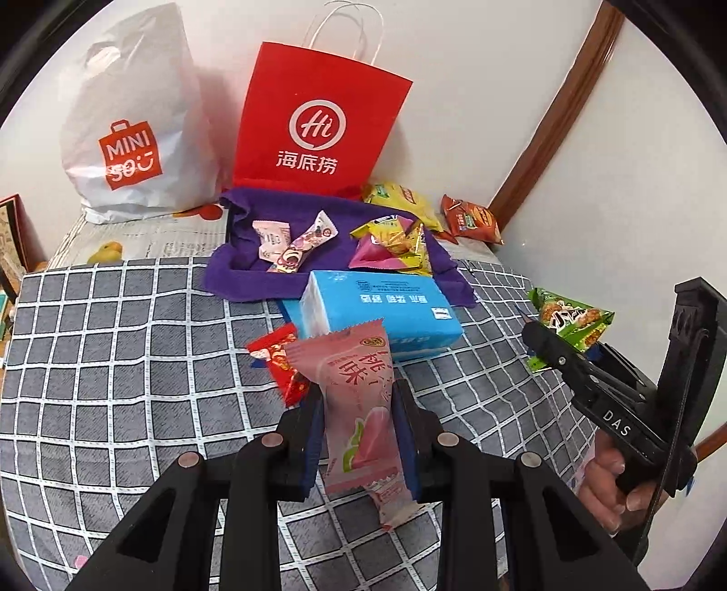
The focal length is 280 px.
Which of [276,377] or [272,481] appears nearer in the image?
[272,481]

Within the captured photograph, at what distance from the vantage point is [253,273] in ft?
0.856

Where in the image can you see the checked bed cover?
[114, 364]

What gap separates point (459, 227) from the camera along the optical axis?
1.966 feet

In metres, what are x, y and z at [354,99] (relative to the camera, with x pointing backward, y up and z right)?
(-0.314, 0.311, -0.005)

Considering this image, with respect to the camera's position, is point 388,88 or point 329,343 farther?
point 388,88

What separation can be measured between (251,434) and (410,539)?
0.530ft

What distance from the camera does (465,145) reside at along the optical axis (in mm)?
532

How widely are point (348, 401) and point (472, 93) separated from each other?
0.647 metres

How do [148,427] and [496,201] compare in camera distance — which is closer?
[148,427]

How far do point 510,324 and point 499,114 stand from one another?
49.5 cm

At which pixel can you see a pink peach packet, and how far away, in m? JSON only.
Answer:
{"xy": [359, 409], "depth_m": 0.104}

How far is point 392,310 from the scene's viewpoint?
0.265 m

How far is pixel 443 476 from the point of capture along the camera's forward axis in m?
0.063

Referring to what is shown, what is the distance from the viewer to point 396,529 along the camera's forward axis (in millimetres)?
182

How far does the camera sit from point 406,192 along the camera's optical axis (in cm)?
54.9

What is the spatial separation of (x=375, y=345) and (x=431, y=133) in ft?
1.876

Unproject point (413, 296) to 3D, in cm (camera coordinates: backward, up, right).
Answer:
(-28.9, 2.0, 5.8)

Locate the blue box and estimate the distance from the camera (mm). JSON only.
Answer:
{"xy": [382, 309], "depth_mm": 260}

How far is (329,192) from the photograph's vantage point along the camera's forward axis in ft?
1.423
